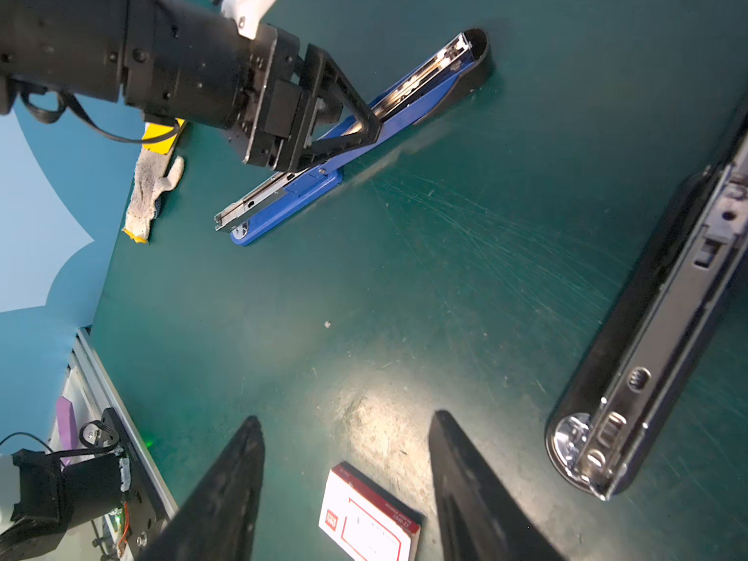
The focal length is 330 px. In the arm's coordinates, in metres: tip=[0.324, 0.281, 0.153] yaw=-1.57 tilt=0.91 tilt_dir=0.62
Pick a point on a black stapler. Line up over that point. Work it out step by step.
Black stapler: pixel (661, 299)
Going straight down, the gripper lands at: (472, 373)
Error right in the picture ≈ 0.088 m
Error up in the picture ≈ 0.037 m
Picture right, in the arm's axes = (cos(yaw), sin(yaw)) = (cos(-1.57), sin(-1.57)) = (0.001, -1.000)
Picture up, in the arm's axes = (-sin(yaw), cos(yaw)) = (1.000, 0.001)
Move = error right × picture right + error up × picture up = 0.088 × (0.001, -1.000) + 0.037 × (1.000, 0.001) = (0.037, -0.088) m
New position = tip + move = (0.324, 0.281) + (0.037, -0.088) = (0.361, 0.193) m
Distance to move = √(0.037² + (-0.088)²) = 0.095 m
Lined up before the move (within 0.02 m)? 0.095 ≥ 0.02, so no
